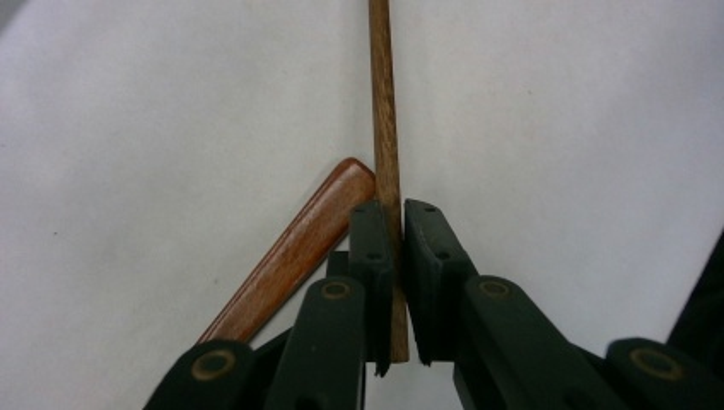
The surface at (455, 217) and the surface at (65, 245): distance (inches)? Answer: 4.9 inches
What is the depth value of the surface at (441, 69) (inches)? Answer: 5.1 inches
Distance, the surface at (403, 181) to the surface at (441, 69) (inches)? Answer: 1.6 inches
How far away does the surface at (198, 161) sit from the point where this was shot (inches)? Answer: 4.7 inches
